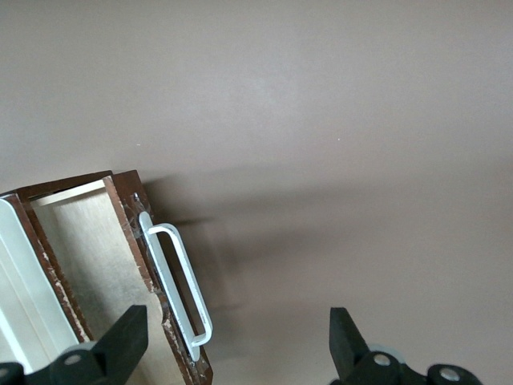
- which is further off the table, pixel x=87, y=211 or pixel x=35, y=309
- Pixel x=35, y=309
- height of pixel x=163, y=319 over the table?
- Roughly 18.2 cm
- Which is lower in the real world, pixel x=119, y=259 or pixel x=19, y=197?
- Pixel x=119, y=259
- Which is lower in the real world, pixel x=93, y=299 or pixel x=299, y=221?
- Pixel x=299, y=221
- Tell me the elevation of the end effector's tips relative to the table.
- Roughly 38.8 cm
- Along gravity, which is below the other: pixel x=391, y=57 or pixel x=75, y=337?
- Pixel x=391, y=57
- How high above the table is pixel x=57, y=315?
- Roughly 23.5 cm
